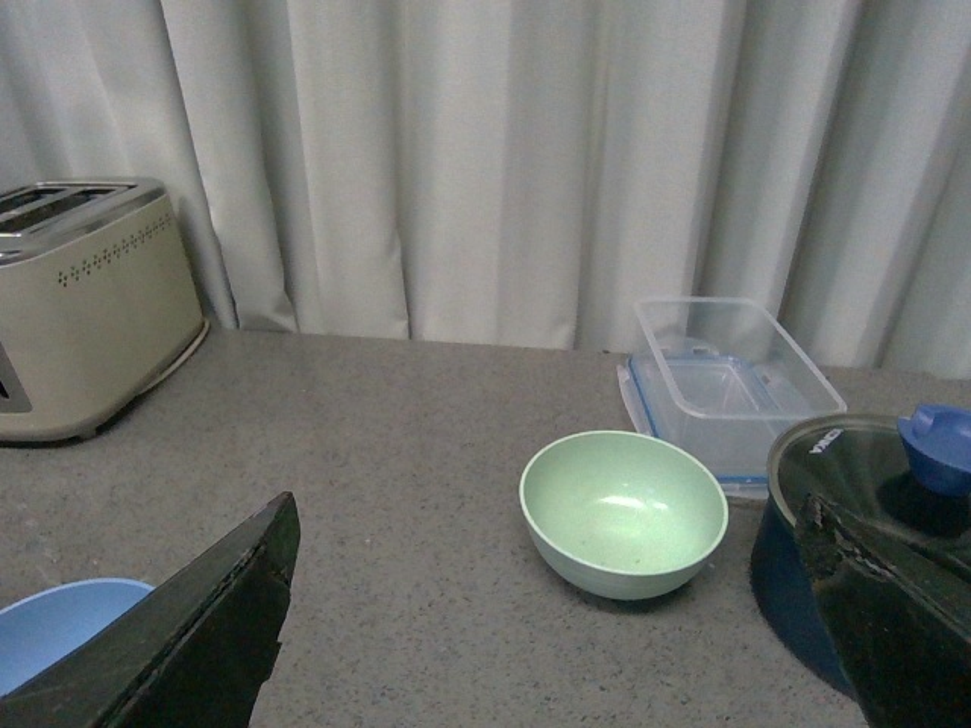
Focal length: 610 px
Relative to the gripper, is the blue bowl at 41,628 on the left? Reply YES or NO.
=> YES
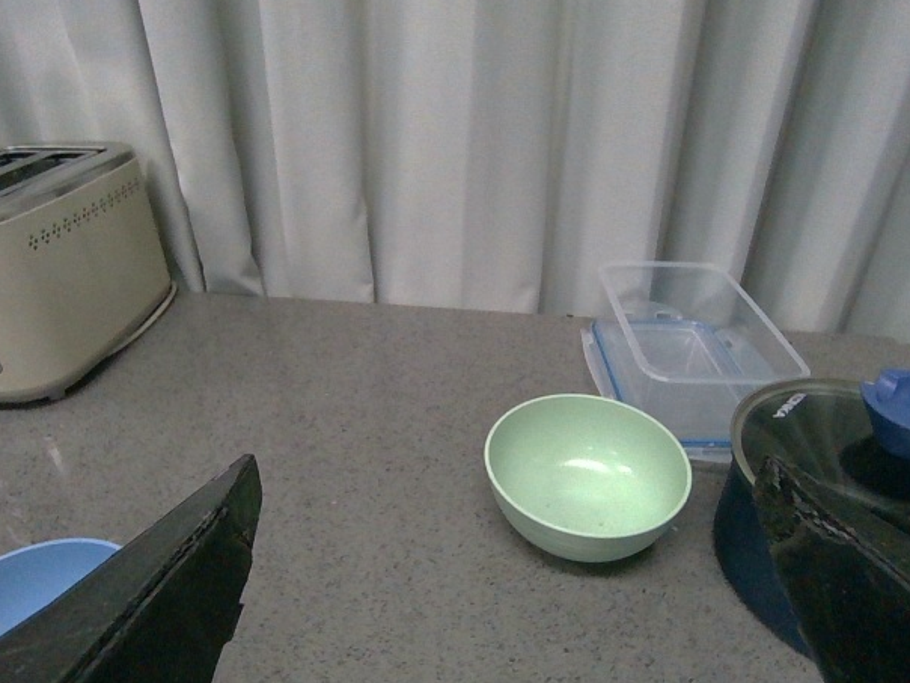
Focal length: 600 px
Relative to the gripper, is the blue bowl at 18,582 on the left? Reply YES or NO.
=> YES
